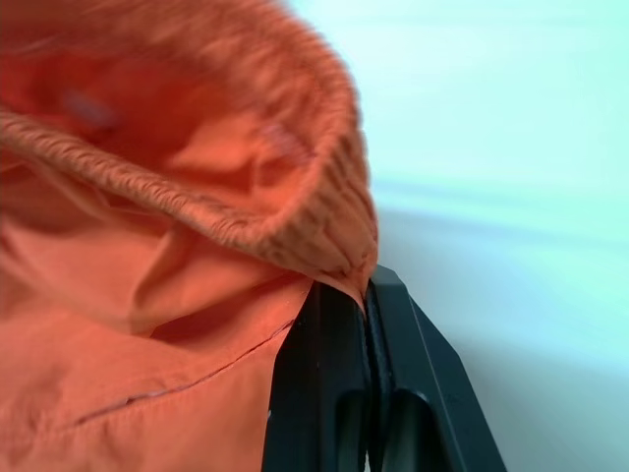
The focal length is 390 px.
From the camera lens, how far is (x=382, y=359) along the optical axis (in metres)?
0.064

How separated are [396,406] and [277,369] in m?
0.020

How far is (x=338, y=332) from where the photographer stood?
0.066 metres

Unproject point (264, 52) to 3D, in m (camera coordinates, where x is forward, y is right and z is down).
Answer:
(0.069, -0.008, -0.033)

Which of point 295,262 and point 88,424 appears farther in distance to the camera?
point 88,424

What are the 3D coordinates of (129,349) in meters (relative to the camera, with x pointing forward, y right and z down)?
(0.112, -0.052, 0.033)

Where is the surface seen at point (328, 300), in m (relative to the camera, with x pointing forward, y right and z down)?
(0.068, 0.003, 0.011)

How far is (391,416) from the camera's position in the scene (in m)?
0.061

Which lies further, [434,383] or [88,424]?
[88,424]

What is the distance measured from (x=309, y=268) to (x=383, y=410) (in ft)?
0.087

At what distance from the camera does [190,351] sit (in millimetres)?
105

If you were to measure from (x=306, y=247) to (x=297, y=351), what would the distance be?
1.8 cm

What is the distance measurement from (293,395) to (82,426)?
8.4 centimetres

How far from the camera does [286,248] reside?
6.7 centimetres

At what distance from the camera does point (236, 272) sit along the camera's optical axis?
95mm

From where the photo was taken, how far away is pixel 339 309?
6.8cm

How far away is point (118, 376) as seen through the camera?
4.31 inches

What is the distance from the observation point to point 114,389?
4.27 inches

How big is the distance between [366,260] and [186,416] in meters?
0.064

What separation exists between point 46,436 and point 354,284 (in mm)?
104
